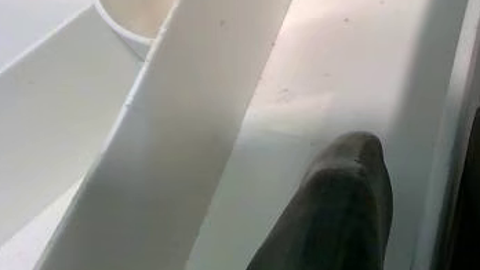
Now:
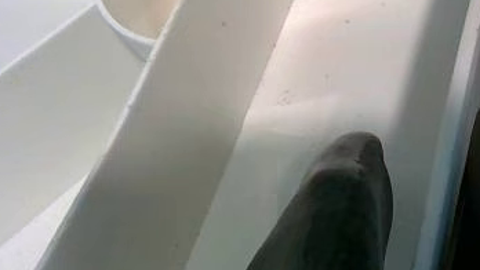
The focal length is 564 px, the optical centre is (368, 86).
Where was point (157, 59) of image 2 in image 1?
[155, 59]
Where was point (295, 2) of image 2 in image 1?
[294, 0]
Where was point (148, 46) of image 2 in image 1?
[146, 45]
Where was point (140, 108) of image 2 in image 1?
[138, 106]
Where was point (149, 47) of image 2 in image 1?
[147, 46]
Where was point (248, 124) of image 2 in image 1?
[248, 123]
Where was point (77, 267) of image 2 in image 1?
[76, 266]
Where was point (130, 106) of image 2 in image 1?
[129, 105]
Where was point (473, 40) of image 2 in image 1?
[473, 39]
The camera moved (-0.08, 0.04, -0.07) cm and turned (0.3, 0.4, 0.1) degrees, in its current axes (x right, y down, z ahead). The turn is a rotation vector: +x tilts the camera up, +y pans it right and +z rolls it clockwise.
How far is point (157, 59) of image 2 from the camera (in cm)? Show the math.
In image 1: (155, 59)
Lens distortion: small
With the camera's turn undone = (155, 59) rotated by (-0.3, -0.4, -0.1) degrees = (150, 62)
Parallax in x = 150 − 157 = -7 px, too small to triangulate
Depth by eye ≈ 11.5 cm
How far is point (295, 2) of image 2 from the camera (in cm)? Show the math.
In image 1: (294, 0)
Lens distortion: small
With the camera's turn undone = (294, 0) rotated by (-0.3, -0.4, -0.1) degrees = (290, 3)
Parallax in x = 290 − 295 = -5 px, too small to triangulate
Depth by eye ≈ 15.6 cm
